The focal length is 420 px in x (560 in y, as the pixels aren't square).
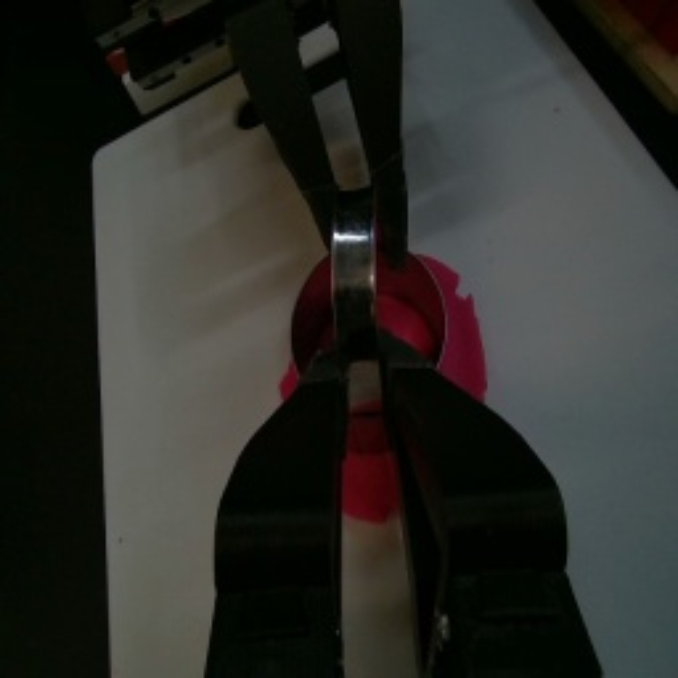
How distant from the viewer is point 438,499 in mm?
77

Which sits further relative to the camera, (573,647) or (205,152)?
(205,152)

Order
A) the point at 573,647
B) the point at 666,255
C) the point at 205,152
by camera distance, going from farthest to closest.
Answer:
the point at 205,152, the point at 666,255, the point at 573,647

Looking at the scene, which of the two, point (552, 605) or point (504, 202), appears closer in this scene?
point (552, 605)

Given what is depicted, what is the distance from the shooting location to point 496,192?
0.820ft

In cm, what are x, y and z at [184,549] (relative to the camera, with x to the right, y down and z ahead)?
(-8.3, 8.6, 22.6)

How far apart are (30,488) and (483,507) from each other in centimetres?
28.5

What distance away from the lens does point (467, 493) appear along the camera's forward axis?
0.244ft

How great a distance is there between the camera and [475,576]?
71 mm

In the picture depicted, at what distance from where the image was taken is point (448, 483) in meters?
0.077

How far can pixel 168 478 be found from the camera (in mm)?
239

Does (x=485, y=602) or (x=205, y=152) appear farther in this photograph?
(x=205, y=152)

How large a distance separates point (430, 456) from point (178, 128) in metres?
0.310

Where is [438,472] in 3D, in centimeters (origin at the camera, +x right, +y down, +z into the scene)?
(2.0, 1.9, 8.0)

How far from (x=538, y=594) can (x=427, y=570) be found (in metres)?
0.039

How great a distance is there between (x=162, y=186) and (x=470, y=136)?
220mm

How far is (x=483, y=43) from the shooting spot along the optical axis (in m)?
0.287

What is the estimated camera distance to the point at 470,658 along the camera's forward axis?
0.065 meters

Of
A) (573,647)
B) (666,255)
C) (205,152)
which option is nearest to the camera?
(573,647)

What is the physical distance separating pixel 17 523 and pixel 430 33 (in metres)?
0.365

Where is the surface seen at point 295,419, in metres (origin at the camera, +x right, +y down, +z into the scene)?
(-0.010, 0.015, 0.103)

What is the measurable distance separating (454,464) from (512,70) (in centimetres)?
26.5

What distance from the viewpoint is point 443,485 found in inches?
3.03
